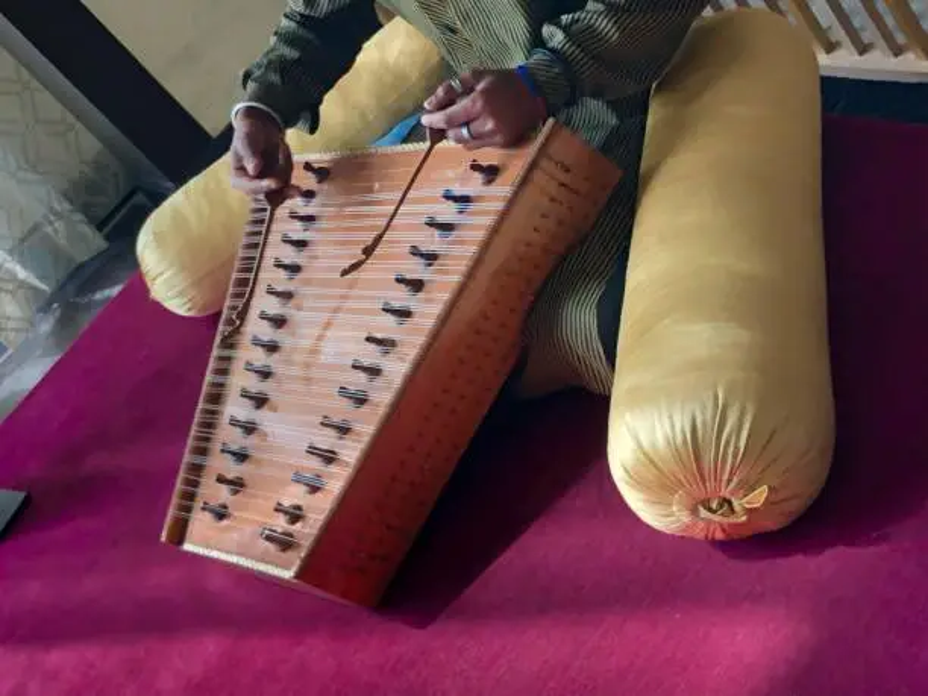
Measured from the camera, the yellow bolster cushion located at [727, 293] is 1.73 meters away.
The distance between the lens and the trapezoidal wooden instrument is 1.96 meters.
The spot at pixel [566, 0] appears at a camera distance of 2.08 meters.
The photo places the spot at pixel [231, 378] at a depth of 2.15 meters.
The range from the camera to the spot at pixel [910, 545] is 1.69 meters.
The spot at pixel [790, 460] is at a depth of 1.65 meters.
